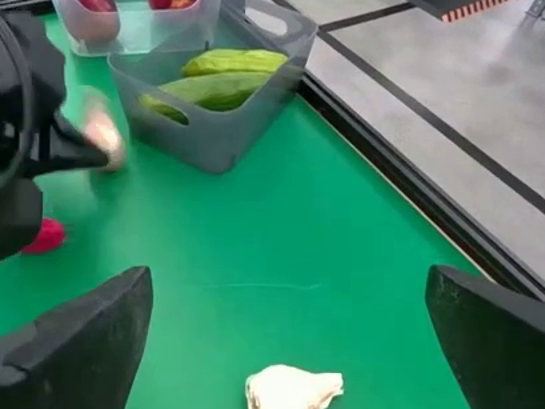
By my estimate, the surface at (353, 33) is 2.37 m from the camera.
From where the picture was taken, the surface at (505, 47) is about 2.49 m away.
Comparing the surface at (139, 295) and the surface at (420, 96), the smaller distance from the camera belongs to the surface at (139, 295).
Along the camera's viewing axis, the surface at (151, 15) is 0.51 m out.
Along the camera's viewing axis, the surface at (364, 48) is 2.29 m out.
